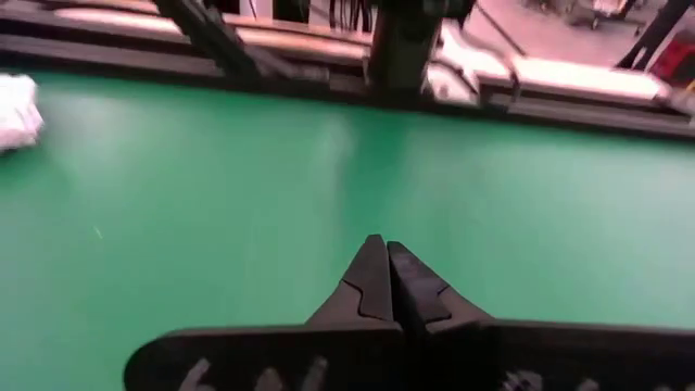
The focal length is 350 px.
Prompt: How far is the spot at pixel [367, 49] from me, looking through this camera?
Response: I'd estimate 14.9 inches.

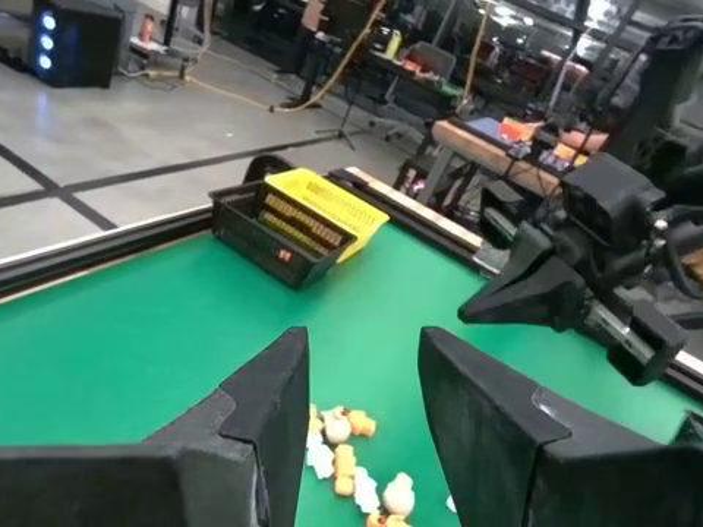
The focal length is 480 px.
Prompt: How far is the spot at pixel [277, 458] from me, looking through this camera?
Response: I'd estimate 2.8 inches.

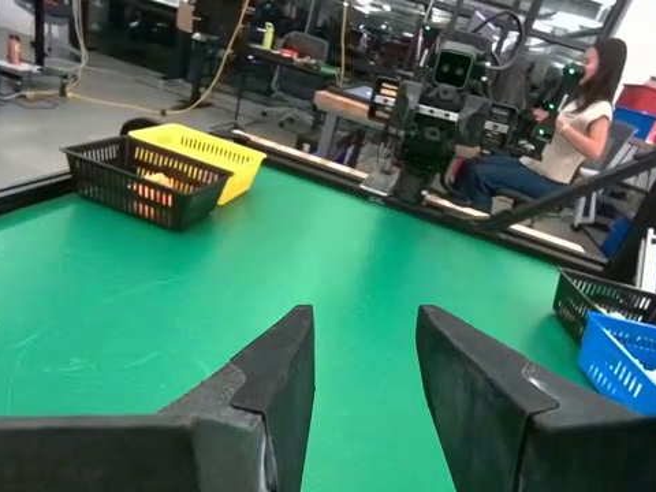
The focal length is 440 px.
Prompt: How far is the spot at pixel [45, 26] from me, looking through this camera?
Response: I'd estimate 136.9 inches.

